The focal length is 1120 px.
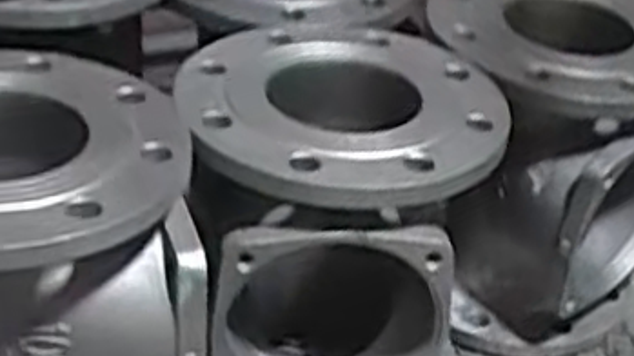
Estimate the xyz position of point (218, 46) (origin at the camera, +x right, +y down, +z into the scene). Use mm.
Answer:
(-66, -90, 777)

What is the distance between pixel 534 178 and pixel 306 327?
0.675 feet

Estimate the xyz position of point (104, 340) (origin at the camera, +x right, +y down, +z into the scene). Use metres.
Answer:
(-0.123, 0.094, 0.653)

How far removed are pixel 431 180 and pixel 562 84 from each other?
159 millimetres

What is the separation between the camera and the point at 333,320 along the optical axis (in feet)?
2.74

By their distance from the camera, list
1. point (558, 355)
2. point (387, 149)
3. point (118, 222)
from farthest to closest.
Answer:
point (558, 355)
point (387, 149)
point (118, 222)

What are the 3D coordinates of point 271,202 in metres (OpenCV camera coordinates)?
(-0.026, 0.015, 0.658)

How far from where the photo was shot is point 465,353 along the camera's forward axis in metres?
0.89

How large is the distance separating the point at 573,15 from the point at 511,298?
23.3cm

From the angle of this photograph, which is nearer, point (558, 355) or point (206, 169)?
point (206, 169)

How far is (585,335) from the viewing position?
0.92m

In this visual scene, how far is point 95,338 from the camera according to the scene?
0.65 metres

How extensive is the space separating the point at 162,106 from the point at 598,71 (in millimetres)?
311

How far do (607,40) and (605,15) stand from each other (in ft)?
0.10

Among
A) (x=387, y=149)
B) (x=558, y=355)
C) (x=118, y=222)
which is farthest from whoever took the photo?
(x=558, y=355)

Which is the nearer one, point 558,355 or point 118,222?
point 118,222

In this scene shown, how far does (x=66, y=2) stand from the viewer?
30.16 inches

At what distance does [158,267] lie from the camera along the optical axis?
671 mm

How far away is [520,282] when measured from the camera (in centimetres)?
91.3

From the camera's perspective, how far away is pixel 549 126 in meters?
0.77

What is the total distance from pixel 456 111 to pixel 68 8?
10.61 inches

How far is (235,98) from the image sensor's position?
72.8 cm
